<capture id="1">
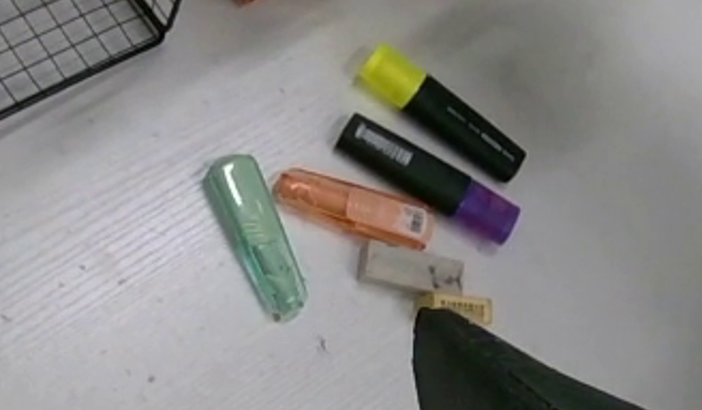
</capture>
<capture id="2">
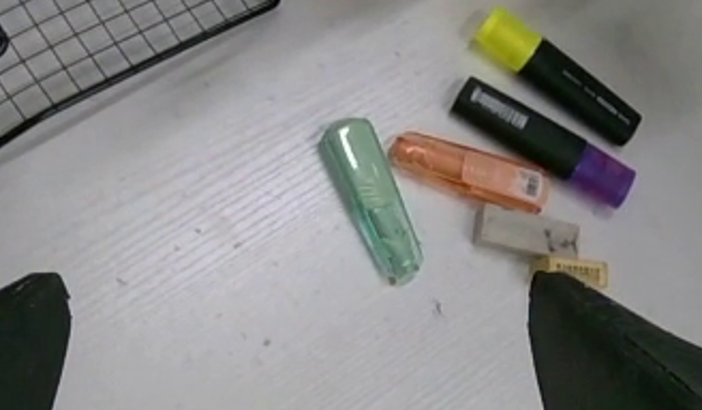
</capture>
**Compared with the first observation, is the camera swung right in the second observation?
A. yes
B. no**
B. no

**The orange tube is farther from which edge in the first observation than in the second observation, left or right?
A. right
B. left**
A. right

